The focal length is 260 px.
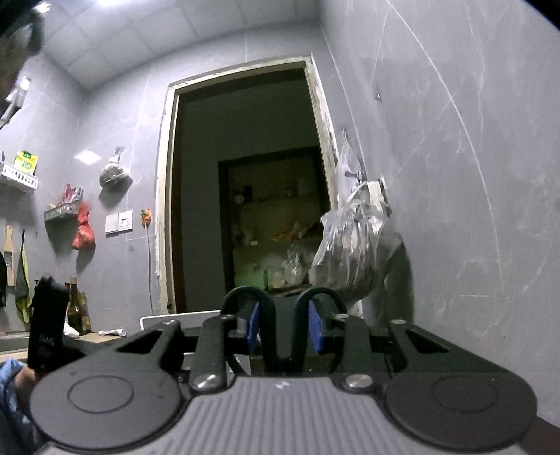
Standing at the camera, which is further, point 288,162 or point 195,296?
point 288,162

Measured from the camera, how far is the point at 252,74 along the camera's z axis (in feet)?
3.760

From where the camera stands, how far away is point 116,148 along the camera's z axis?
1.105 m

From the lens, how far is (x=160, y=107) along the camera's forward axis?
3.659ft

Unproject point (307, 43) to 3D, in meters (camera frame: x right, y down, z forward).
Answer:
(0.119, -1.076, 1.082)

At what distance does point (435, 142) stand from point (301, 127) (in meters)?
2.098

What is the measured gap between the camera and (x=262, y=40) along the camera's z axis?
1117 mm

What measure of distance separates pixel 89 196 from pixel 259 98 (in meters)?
1.526

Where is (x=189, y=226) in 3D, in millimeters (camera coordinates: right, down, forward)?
(-836, -167, 2175)

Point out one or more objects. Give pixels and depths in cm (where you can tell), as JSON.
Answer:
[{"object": "open doorway", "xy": [245, 193], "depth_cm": 236.5}, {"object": "blue sleeve", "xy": [14, 382]}]

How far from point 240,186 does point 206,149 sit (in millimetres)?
505

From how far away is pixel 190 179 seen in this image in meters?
2.260

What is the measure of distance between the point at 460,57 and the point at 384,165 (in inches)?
18.94

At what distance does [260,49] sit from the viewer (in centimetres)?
110.9

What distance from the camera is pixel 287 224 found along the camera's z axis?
2275mm

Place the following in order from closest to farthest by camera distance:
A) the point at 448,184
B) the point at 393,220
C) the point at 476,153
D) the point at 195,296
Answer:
the point at 476,153 < the point at 448,184 < the point at 393,220 < the point at 195,296

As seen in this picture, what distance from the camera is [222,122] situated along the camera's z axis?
2.178m

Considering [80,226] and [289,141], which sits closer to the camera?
[80,226]
